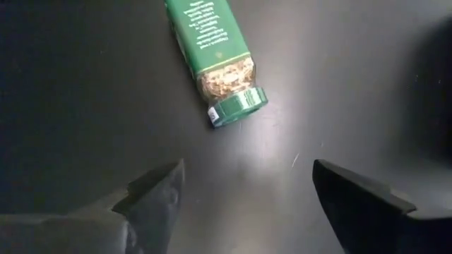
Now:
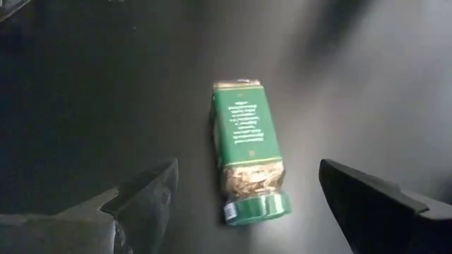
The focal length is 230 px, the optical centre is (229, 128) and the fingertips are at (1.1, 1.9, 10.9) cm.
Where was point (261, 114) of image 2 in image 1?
[220, 11]
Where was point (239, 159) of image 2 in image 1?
[209, 63]
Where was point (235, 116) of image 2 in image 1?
[194, 19]
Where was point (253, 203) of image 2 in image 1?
[232, 101]
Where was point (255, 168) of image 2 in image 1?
[226, 69]
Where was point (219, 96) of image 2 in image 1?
[171, 1]
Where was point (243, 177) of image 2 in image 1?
[217, 80]
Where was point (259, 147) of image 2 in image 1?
[225, 47]
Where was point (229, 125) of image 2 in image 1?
[190, 31]
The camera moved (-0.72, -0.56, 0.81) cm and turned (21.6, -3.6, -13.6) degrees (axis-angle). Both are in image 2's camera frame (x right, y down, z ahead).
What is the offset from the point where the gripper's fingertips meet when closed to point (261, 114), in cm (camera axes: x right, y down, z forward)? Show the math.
Same point in image 1: (220, 11)
Lens distortion: small
Without the rotation = (220, 11) rotated by (-21.6, 3.6, 13.6) degrees = (250, 108)
Parallax in x = 250 - 261 = -11 px
Pixels from centre = 250 - 229 = 21 px
Depth = (focal length * move right - pixels from centre * move ahead) / parallax = (230 * (-0.72) - 21 * 0.81) / (-11) = (-165.6 - 17.01) / (-11) = -182.61 / (-11) = 16.6 cm
Right of the camera = (x - centre x) * depth / focal length = (261 - 229) * 16.6 / 230 = 2.3 cm
Down from the camera = (y - centre y) * depth / focal length = (114 - 128) * 16.6 / 230 = -1.0 cm
From the fingertips = (right, down, depth) - fingertips = (2.3, -1.0, 16.6) - (1.1, 1.9, 10.9) = (1.2, -2.9, 5.7) cm
Is that point where the fingertips would close? no
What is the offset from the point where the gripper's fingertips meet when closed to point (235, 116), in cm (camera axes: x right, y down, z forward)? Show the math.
Same point in image 1: (194, 19)
Lens distortion: small
Without the rotation = (194, 19) rotated by (-21.6, 3.6, 13.6) degrees = (226, 110)
Parallax in x = 226 - 235 = -9 px, too small to triangulate
Depth by eye: about 16.8 cm
Right of the camera = (x - centre x) * depth / focal length = (235 - 229) * 16.8 / 230 = 0.4 cm
Down from the camera = (y - centre y) * depth / focal length = (116 - 128) * 16.8 / 230 = -0.9 cm
From the fingertips = (right, down, depth) - fingertips = (0.4, -0.9, 16.8) - (1.1, 1.9, 10.9) = (-0.7, -2.8, 5.9) cm
Is that point where the fingertips would close? no
